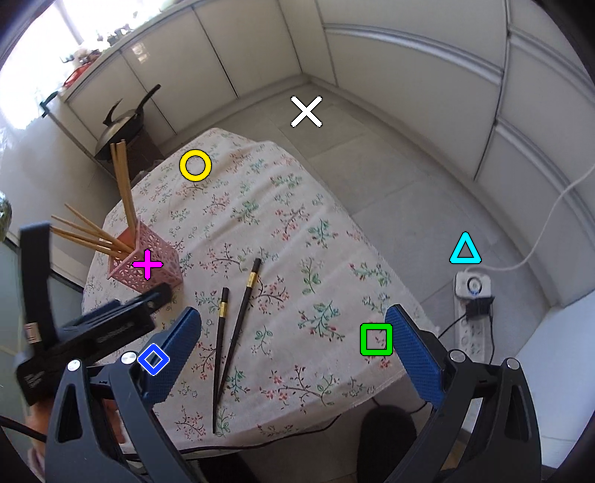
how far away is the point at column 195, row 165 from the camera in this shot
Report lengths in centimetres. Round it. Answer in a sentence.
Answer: Measured from the camera, the point at column 195, row 165 is 46 centimetres away.
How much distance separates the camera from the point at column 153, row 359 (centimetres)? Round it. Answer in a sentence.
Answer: The depth of the point at column 153, row 359 is 7 centimetres.
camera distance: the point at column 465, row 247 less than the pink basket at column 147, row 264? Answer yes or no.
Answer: No.
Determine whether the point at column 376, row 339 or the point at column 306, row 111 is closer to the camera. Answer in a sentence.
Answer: Of the two, the point at column 376, row 339 and the point at column 306, row 111, the one nearest the camera is the point at column 376, row 339.
